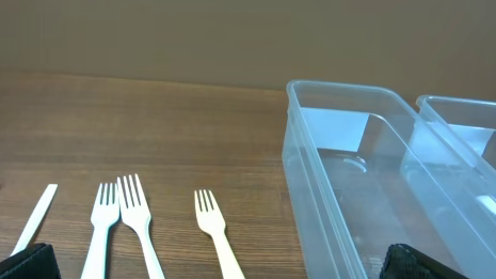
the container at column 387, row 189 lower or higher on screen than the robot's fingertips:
higher
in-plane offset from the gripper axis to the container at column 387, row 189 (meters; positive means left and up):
(-0.193, -0.160)
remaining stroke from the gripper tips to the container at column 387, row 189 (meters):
0.266
